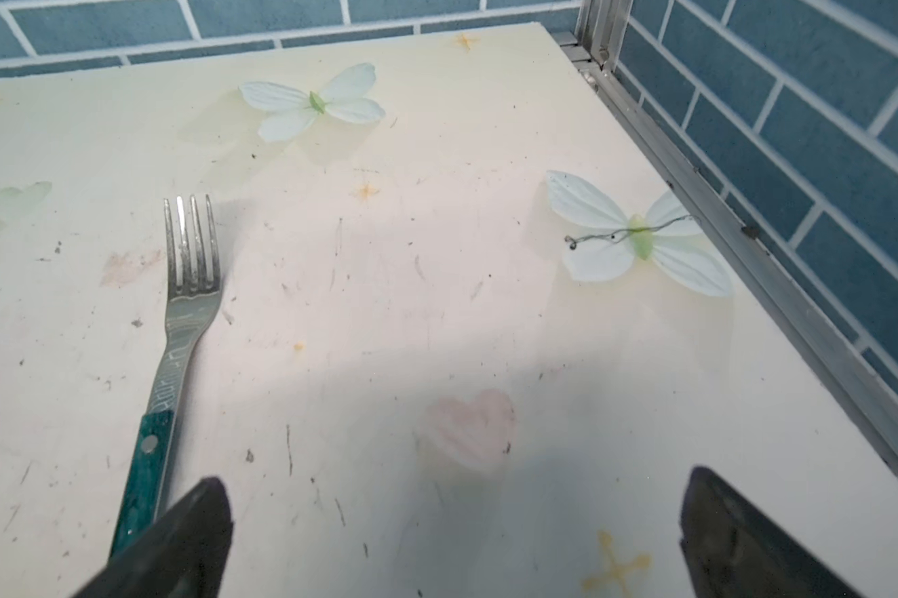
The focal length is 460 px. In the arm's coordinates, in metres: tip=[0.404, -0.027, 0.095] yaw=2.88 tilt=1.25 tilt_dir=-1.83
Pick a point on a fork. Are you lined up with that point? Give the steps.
Fork: at (195, 287)
Going straight down, the gripper lands at: (447, 586)
Offset right in the image ≈ -0.124 m
Offset up in the image ≈ 0.116 m
Image right, in the arm's axes = (cos(yaw), sin(yaw)) = (cos(2.88), sin(2.88)) = (-0.966, 0.259)
Image up, in the arm's axes = (-sin(yaw), cos(yaw)) = (-0.259, -0.966)
Move = offset right * image right + offset up * image up = -0.124 * (-0.966, 0.259) + 0.116 * (-0.259, -0.966) = (0.090, -0.144) m
New position = tip + move = (0.404, -0.027) + (0.090, -0.144) = (0.494, -0.171) m
Distance to move = sqrt(0.090^2 + (-0.144)^2) = 0.170 m
Lined up (within 0.02 m)? 0.170 >= 0.02, so no
